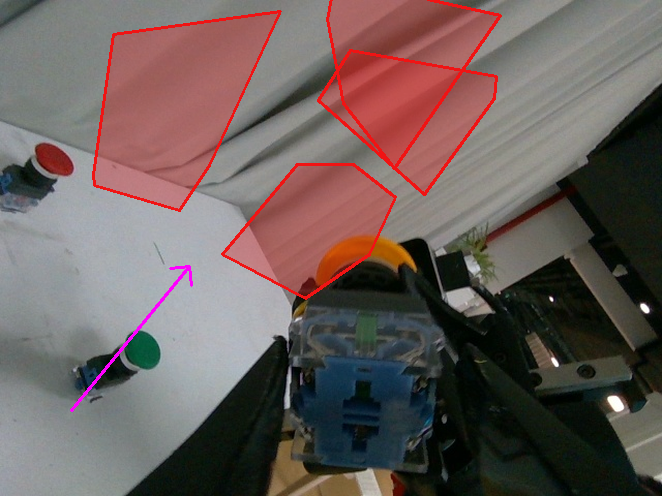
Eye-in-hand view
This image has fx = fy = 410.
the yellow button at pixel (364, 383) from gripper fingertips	13 mm
